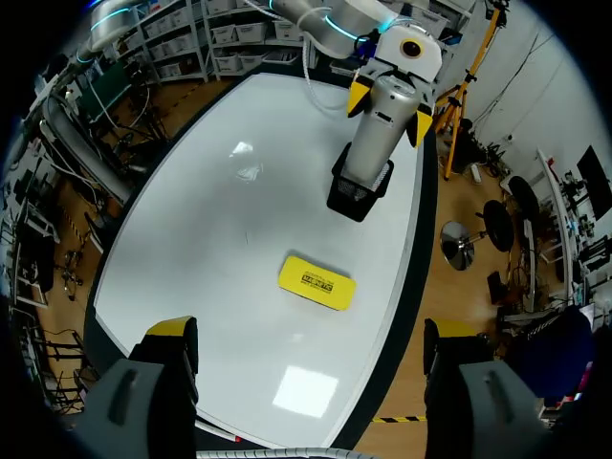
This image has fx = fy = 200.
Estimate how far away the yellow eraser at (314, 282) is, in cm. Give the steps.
Real size ≈ 10.7 cm
Edges: (282, 269), (351, 298)
Size in the image = √((351 − 282)² + (298 − 269)²) = 75 px
Distance = focal length × real size ÷ size in the image = 200 × 10.7 ÷ 75 = 28.5 cm
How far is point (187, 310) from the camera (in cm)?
27.6
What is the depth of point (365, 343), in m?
0.28
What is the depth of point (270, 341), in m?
0.27
